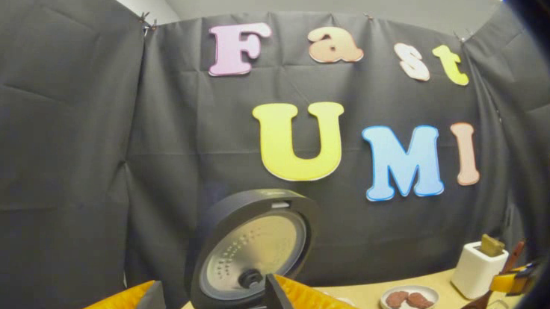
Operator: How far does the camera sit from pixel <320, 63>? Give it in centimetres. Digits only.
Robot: 98
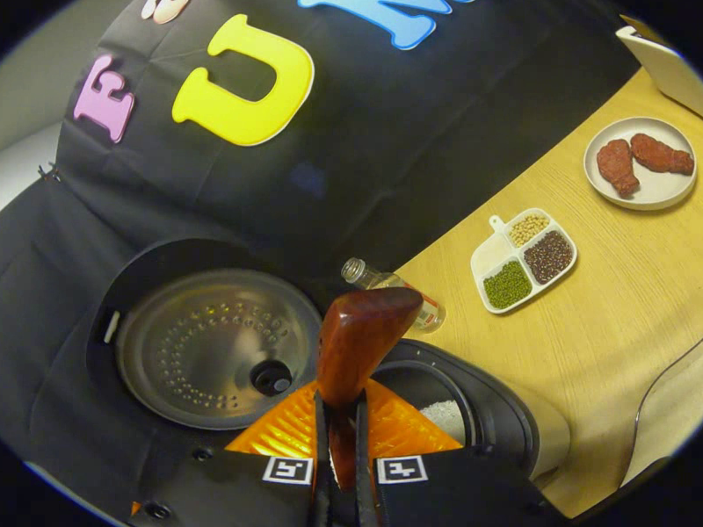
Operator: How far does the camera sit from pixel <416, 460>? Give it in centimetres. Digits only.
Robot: 6
